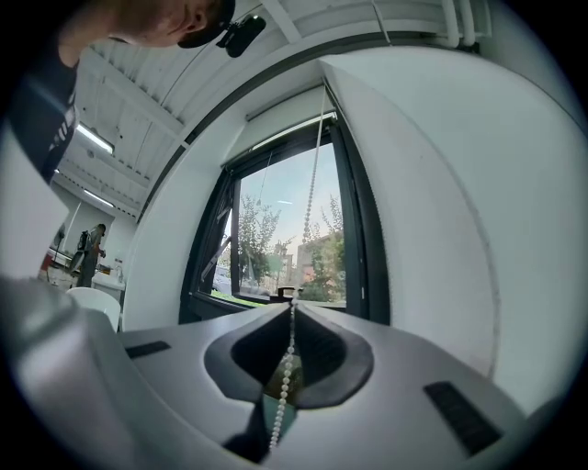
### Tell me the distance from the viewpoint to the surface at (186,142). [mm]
Roughly 1250mm.

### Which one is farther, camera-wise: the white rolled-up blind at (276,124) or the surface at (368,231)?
I'd go with the white rolled-up blind at (276,124).

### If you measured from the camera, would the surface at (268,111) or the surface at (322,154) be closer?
The surface at (322,154) is closer.

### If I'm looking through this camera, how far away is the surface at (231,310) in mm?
397mm, roughly.

